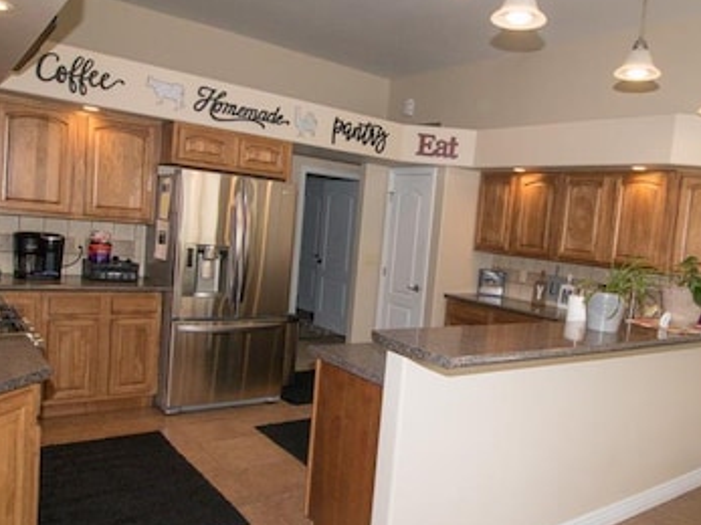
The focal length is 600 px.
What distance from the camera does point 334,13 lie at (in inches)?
199

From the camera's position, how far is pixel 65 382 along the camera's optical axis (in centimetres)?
444

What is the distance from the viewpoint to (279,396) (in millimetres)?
5256

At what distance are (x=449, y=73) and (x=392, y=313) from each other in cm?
260

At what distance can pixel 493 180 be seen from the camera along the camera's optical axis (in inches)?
225

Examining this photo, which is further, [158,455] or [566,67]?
[566,67]

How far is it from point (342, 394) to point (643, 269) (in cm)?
182

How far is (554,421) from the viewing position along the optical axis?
9.33ft

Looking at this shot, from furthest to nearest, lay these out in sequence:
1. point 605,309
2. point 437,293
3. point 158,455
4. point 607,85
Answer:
point 437,293
point 607,85
point 158,455
point 605,309

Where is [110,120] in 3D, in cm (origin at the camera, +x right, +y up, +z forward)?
(-178, 106, 471)

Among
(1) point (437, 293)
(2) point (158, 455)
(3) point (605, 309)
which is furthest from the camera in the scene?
(1) point (437, 293)

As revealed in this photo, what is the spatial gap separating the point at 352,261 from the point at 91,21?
3.30 metres

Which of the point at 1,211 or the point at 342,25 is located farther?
the point at 342,25

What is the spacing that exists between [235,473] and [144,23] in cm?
402

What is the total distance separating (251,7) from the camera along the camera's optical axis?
5175 mm

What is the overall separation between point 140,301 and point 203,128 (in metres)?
1.40

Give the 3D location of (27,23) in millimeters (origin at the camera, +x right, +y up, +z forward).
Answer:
(-1305, 970, 2604)

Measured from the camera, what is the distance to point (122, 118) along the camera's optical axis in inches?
187

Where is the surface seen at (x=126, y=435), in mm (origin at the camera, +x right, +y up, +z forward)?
(-1540, -1204, 4250)

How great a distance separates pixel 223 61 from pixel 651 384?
472cm

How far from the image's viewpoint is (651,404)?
3370 mm

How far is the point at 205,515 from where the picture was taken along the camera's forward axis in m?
3.19
